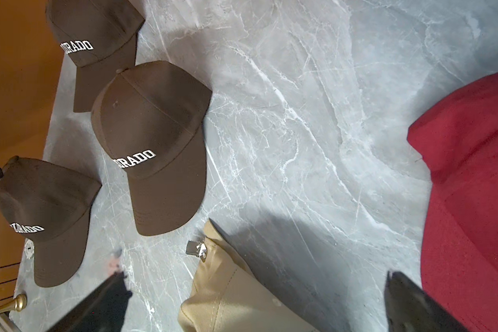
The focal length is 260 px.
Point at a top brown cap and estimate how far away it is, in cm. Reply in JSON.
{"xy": [95, 21], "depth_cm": 43.3}
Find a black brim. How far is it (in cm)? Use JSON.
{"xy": [95, 75], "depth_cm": 47.2}
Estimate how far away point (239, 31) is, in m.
0.380
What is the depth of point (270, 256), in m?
0.321
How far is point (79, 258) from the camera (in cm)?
48.3
